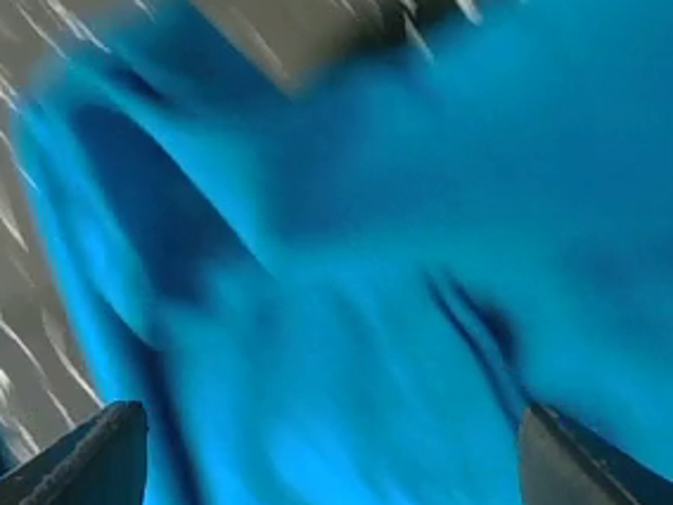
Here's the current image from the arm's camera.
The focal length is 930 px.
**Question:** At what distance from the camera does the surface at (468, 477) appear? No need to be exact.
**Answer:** approx. 181 millimeters

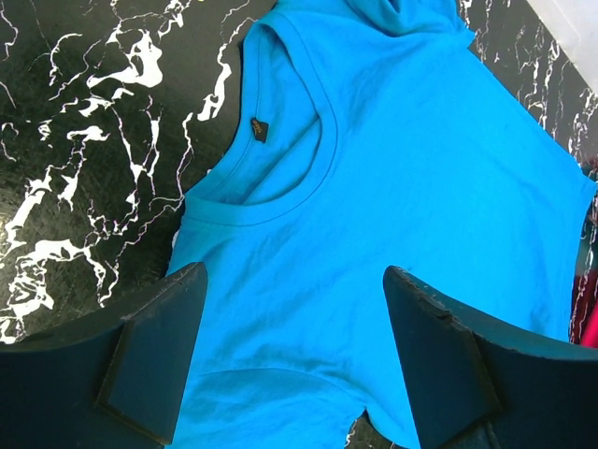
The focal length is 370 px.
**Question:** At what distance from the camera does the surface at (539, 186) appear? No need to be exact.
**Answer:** approx. 526 millimeters

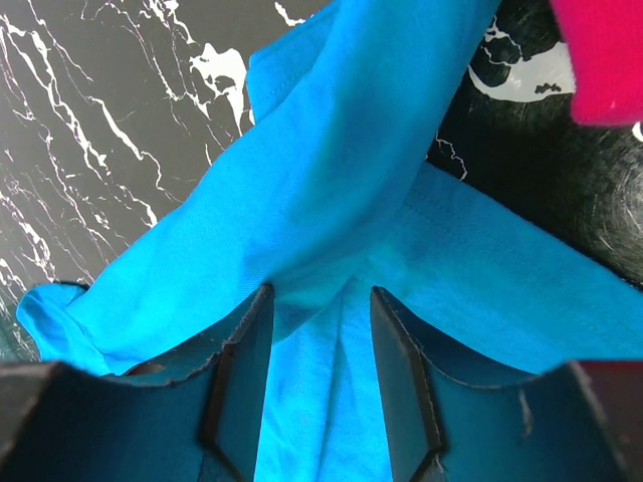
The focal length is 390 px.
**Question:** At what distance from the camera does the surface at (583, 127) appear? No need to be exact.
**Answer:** approx. 114 millimeters

